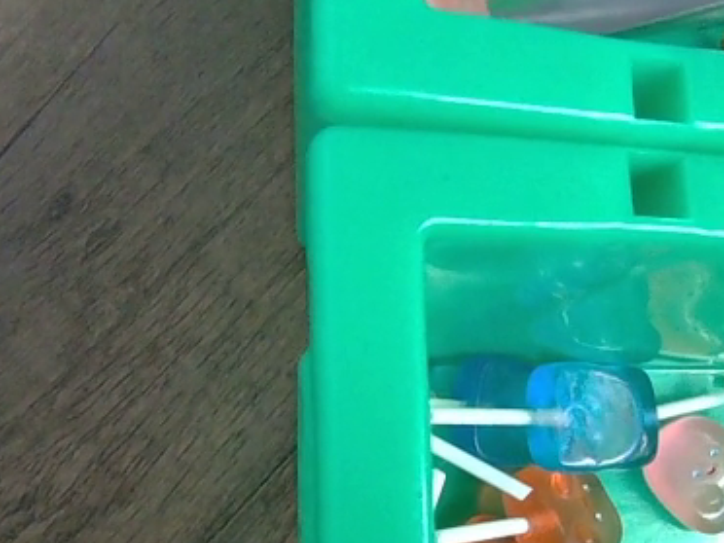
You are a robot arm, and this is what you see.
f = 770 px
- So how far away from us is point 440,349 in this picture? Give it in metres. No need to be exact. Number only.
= 0.14
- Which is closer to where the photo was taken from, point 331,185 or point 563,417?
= point 331,185
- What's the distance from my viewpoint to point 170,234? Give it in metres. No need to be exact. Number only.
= 0.15
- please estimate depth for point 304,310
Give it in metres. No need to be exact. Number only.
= 0.15
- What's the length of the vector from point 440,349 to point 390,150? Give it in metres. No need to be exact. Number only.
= 0.06
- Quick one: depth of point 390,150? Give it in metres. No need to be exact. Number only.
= 0.08
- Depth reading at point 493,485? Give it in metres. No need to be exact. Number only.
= 0.14
